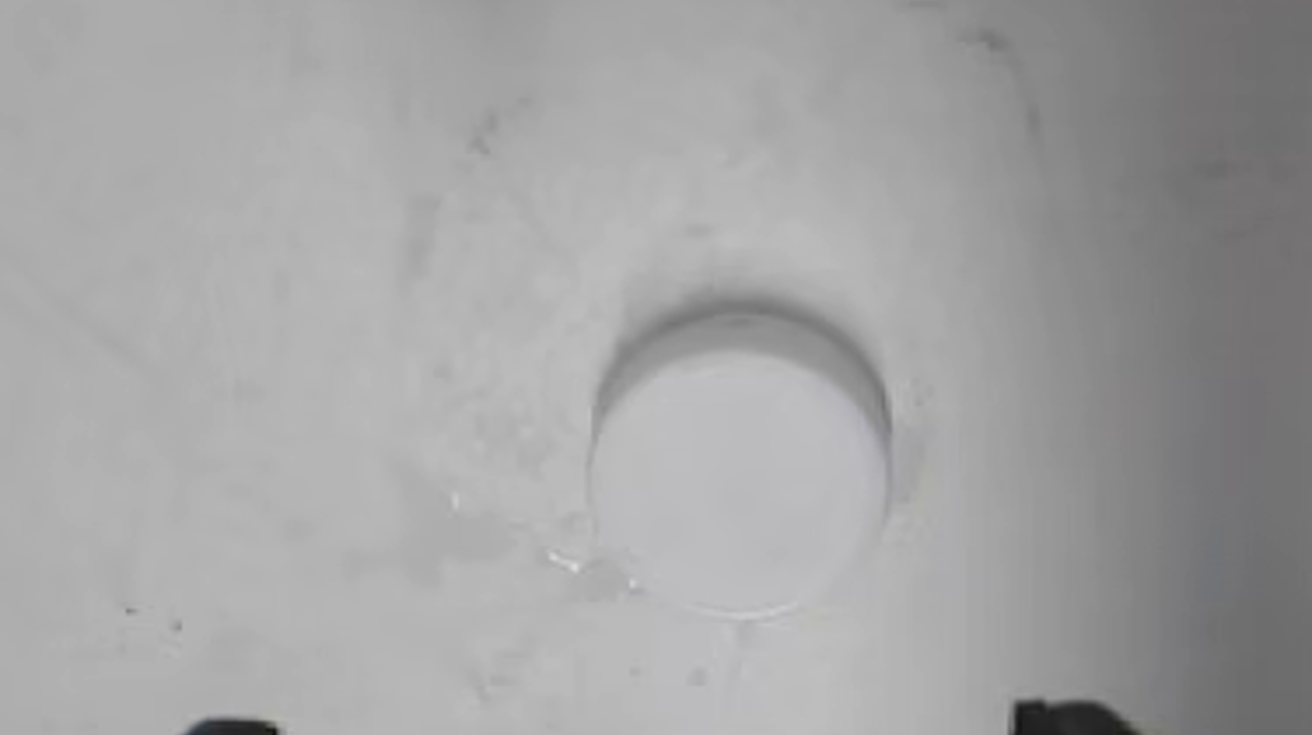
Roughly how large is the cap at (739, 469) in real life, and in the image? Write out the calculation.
Physical size ≈ 4.3 cm
Edge pixels: (739, 295), (739, 617)
Size in the image = 617 - 295 = 322 px
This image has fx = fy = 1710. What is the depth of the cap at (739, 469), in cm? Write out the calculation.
Distance from the camera = focal length · physical size / size in the image = 1710 · 4.3 / 322 = 22.8 cm
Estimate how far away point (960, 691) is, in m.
0.24
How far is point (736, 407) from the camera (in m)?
0.22
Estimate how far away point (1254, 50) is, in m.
0.20
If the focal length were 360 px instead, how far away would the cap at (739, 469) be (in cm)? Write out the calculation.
Distance from the camera = focal length · physical size / size in the image = 360 · 4.3 / 322 = 4.8 cm
